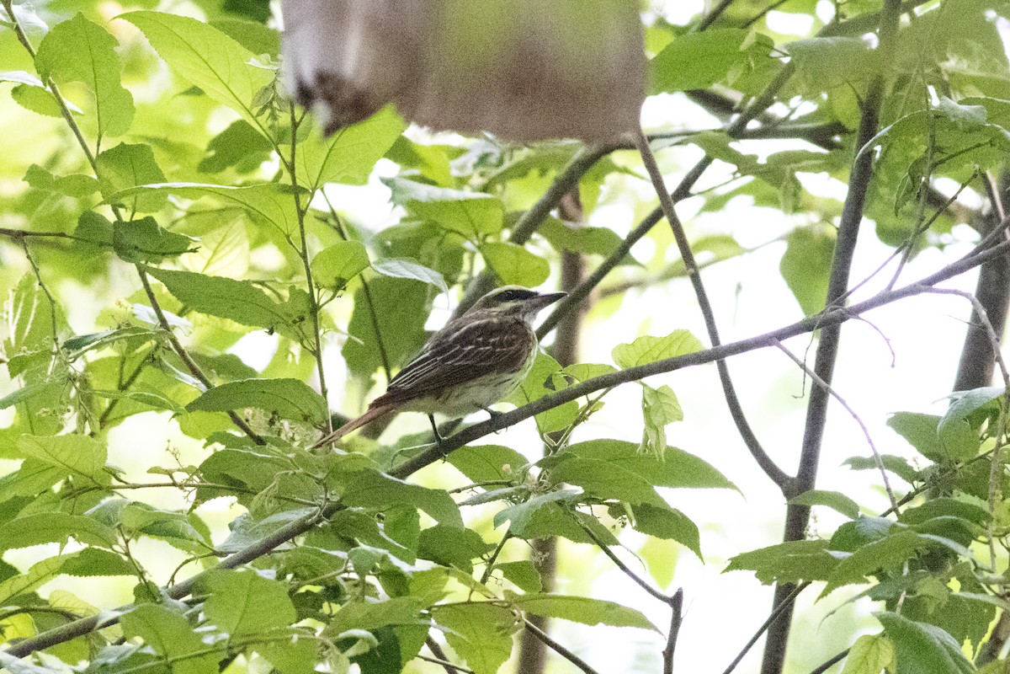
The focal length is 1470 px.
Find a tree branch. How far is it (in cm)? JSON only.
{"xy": [708, 318], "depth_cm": 94.1}
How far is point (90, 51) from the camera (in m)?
0.894
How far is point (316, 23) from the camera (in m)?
0.524
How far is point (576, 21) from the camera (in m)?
0.520
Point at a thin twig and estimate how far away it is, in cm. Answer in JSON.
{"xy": [308, 270], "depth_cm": 86.6}
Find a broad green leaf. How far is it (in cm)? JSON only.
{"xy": [237, 197], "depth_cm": 86.4}
